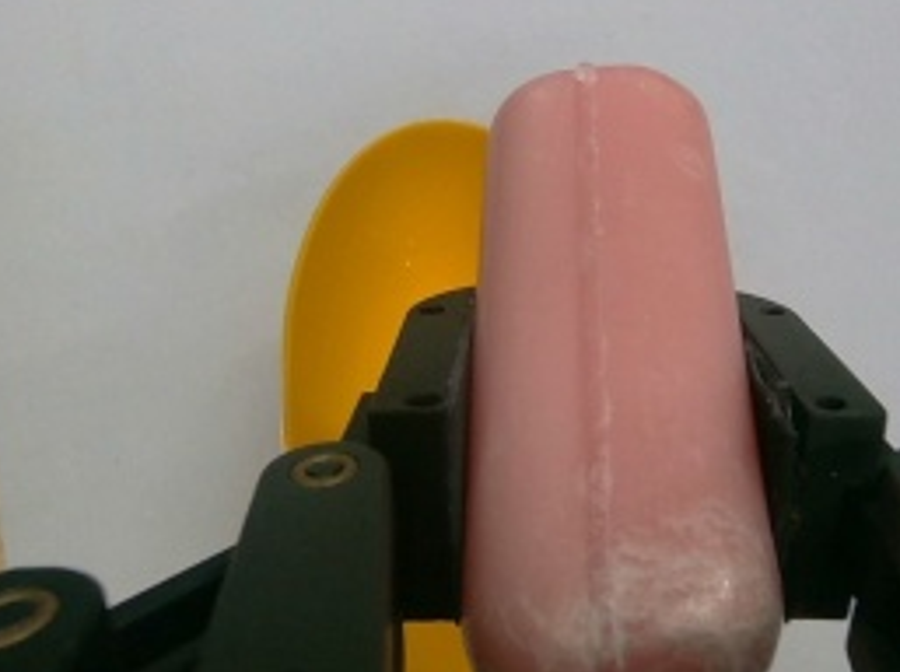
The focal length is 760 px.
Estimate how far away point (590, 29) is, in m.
0.232
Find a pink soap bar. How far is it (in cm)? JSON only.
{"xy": [621, 565], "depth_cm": 7.3}
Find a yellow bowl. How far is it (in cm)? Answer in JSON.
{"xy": [390, 253], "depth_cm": 15.7}
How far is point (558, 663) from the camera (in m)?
0.071
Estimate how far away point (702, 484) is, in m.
0.078
